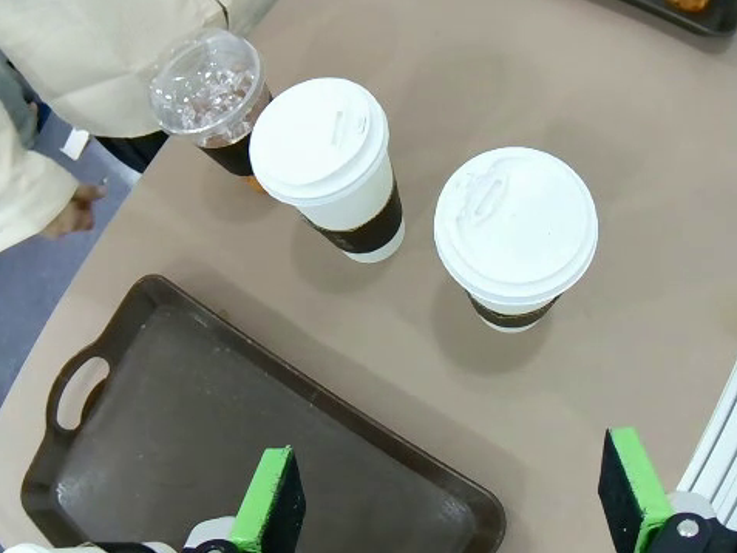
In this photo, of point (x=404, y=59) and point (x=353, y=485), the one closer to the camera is point (x=353, y=485).
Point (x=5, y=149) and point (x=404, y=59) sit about 43.0 centimetres from each other.
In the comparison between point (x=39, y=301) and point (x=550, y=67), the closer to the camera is point (x=550, y=67).
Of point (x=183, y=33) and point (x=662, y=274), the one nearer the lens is point (x=662, y=274).
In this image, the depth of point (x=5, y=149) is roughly 49.4 centimetres.
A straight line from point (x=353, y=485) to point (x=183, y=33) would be 50.7 centimetres long.
